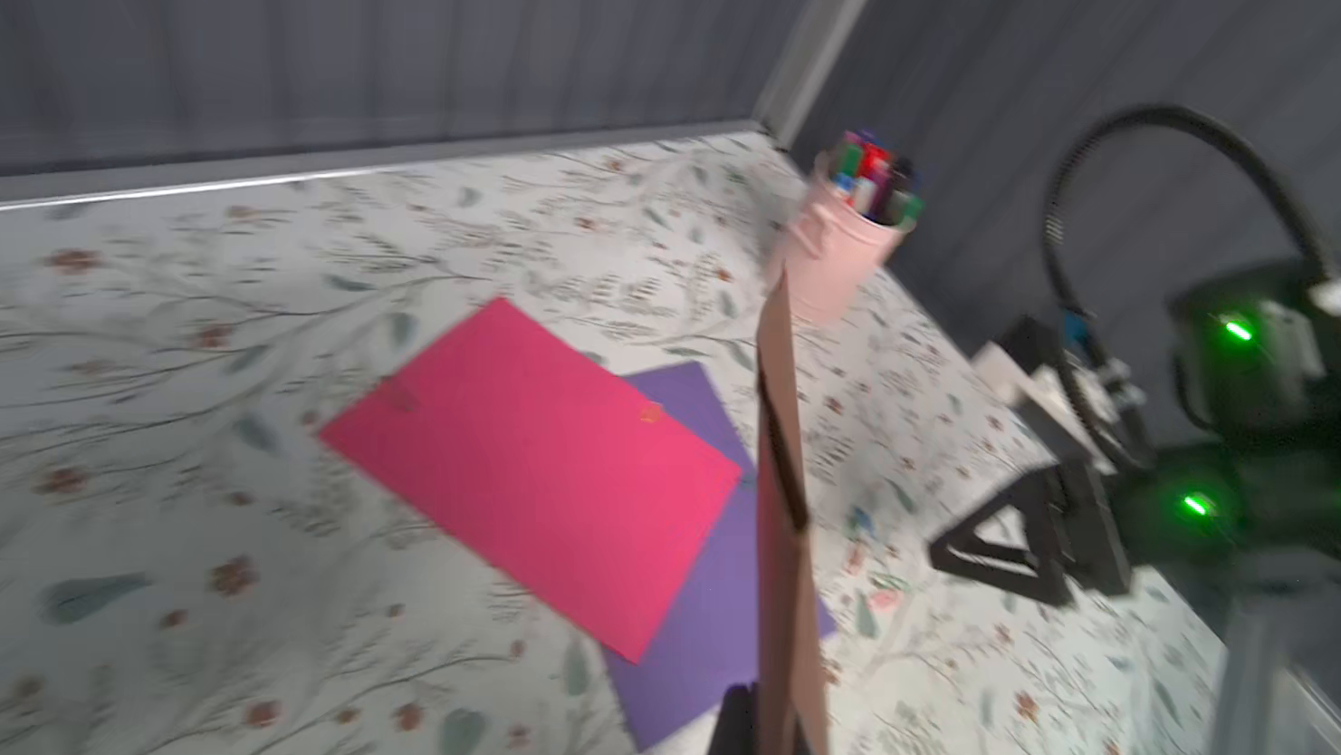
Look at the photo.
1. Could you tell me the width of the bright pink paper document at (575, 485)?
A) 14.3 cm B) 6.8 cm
A) 14.3 cm
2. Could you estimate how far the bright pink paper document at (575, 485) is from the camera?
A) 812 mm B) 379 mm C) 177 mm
B) 379 mm
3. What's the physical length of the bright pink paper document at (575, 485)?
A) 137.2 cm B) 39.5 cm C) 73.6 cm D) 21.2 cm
D) 21.2 cm
